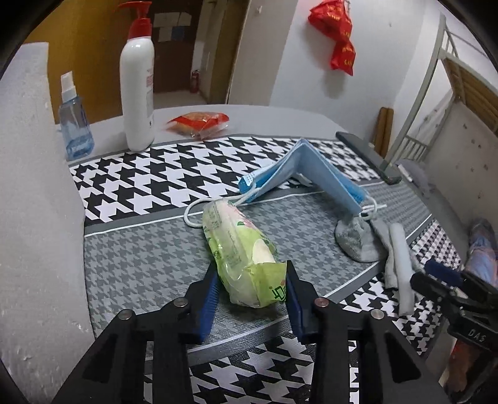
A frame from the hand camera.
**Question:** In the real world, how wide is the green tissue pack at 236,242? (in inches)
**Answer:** About 1.4 inches.

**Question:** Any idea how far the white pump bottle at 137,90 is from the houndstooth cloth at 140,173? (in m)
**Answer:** I'd say 0.096 metres.

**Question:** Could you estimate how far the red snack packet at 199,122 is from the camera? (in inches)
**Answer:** That's 9.3 inches.

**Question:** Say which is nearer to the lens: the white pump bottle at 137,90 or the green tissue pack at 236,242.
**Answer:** The green tissue pack is in front.

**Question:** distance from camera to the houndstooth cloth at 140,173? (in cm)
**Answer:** The camera is 18.2 centimetres from the houndstooth cloth at 140,173.

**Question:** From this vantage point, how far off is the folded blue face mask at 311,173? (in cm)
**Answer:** I'd say 19.1 centimetres.

